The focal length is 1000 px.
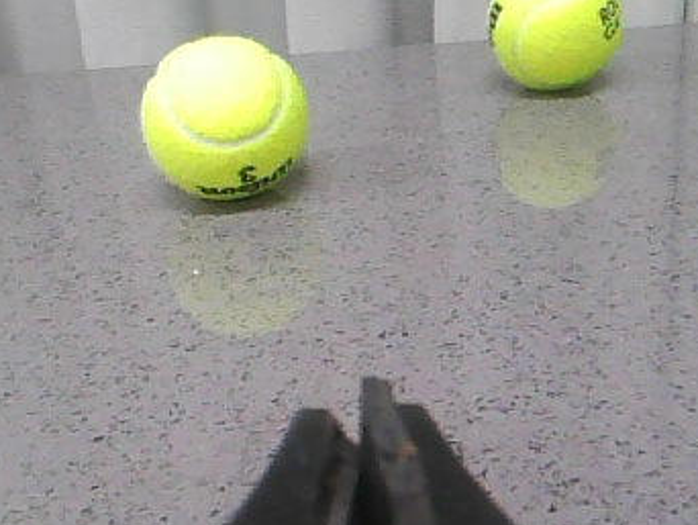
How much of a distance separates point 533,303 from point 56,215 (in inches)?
8.40

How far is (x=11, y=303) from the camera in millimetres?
351

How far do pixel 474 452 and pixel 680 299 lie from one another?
0.328 feet

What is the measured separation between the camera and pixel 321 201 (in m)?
0.412

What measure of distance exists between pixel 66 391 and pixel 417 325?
0.350ft

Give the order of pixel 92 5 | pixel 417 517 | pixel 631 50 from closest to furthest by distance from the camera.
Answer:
pixel 417 517 → pixel 631 50 → pixel 92 5

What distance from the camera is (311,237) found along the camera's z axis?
37.9 cm

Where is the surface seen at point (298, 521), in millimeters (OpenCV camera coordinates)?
(-4, 23, 91)

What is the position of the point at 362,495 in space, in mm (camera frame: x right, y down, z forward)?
(1, 26, 111)

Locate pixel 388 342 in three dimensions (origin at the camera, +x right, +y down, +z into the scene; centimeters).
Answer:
(1.2, 2.4, 30.3)

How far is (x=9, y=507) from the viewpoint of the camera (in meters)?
0.248

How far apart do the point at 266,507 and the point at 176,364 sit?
214mm

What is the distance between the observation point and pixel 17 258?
15.27 inches

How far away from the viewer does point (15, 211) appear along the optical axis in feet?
1.420

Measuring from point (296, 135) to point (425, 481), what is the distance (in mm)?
320

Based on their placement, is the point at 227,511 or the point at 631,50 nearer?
the point at 227,511

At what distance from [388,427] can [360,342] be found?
0.195 m

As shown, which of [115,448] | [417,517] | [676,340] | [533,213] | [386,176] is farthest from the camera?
[386,176]

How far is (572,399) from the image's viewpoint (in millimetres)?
267

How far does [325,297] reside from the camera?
1.097 feet

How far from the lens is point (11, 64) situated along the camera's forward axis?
67.3 cm

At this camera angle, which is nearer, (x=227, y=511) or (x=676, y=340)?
(x=227, y=511)

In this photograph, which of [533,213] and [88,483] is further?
[533,213]
